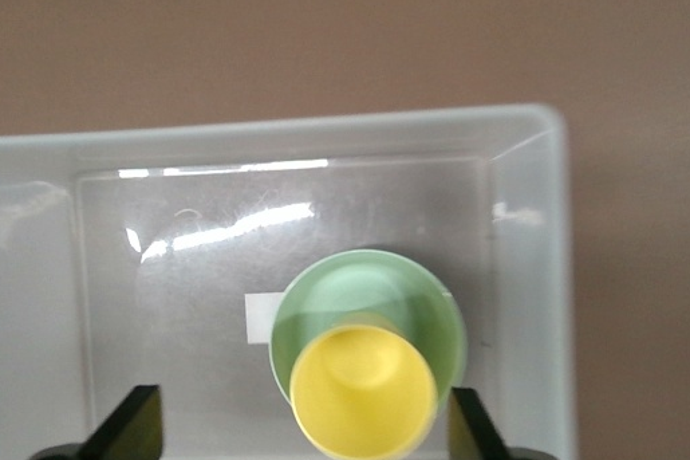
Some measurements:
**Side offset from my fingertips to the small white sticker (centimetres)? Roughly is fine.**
left by 4 centimetres

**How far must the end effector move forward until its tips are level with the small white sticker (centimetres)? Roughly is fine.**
20 centimetres

